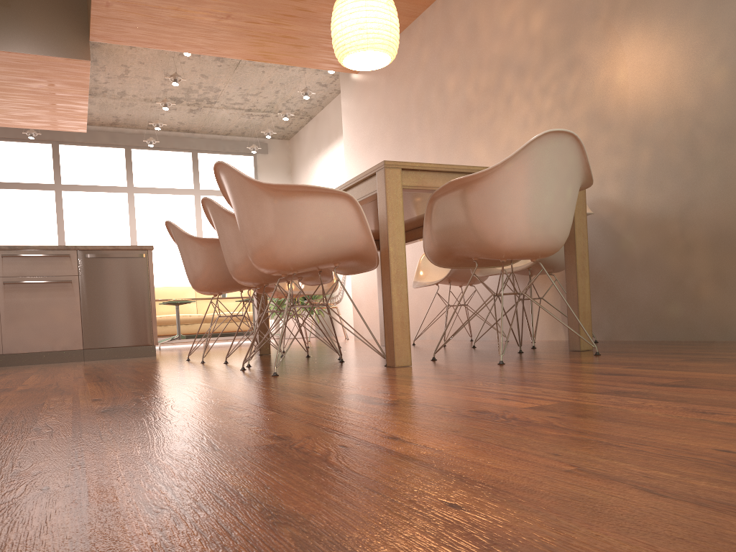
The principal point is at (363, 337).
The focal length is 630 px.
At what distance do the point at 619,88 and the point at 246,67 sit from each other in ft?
18.0

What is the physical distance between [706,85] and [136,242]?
8.59 m

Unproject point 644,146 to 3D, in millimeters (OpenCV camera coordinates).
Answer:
(1520, -1031, 3430)

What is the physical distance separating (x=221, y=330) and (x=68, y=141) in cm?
388

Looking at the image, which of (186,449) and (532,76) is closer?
(186,449)

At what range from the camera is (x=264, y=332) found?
4323mm

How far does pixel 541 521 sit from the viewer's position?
56 cm

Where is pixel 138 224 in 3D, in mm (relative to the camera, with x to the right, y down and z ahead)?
(-3523, -1770, 9934)

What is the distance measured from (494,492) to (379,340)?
18.4ft

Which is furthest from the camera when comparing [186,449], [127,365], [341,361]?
[127,365]

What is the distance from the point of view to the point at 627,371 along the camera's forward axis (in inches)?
72.3

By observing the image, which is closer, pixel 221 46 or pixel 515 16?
pixel 515 16

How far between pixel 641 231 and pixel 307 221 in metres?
2.03

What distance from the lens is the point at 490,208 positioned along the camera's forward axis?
243 centimetres

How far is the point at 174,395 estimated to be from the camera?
186cm

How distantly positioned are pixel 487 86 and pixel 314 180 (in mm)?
5621

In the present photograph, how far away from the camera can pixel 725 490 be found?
2.05 feet

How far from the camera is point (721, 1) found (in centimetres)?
299

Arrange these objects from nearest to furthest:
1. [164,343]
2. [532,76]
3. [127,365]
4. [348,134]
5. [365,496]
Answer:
1. [365,496]
2. [127,365]
3. [532,76]
4. [348,134]
5. [164,343]

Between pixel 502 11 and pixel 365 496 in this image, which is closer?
pixel 365 496

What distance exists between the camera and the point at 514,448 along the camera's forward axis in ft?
2.86

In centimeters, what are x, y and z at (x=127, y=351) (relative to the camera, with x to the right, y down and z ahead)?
(-188, 11, 507)

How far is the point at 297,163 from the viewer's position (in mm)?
10667
